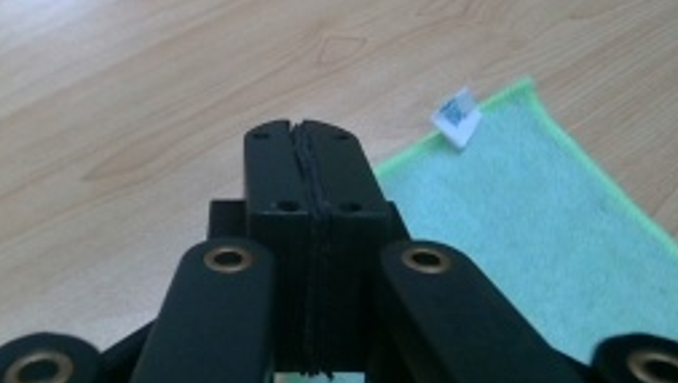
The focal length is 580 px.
1. What's the depth to point (226,298)? Tell me briefly.
Measured from the camera, point (226,298) is 2.7 inches away.
2. Check which of point (647,44) and the green cloth at (548,261) is farther from the camera. Answer in a sentence.
Of point (647,44) and the green cloth at (548,261), the one farther from the camera is point (647,44).
3. camera to point (247,263) distance pls
Tell me briefly.
The range from the camera to point (247,263) is 3.0 inches.
4. how much deeper in the frame is point (534,215) than point (9,274)
Answer in a sentence.
Along the optical axis, point (534,215) lies beyond point (9,274) by 2.6 inches.
5. How far back from the lens is point (403,57)? Answer in a sentence.
From the viewpoint of this photo, point (403,57) is 11.9 inches away.
6. Estimate the camera's range to point (44,312). Tell me briefly.
The z-distance from the camera to point (44,312) is 7.9 inches.
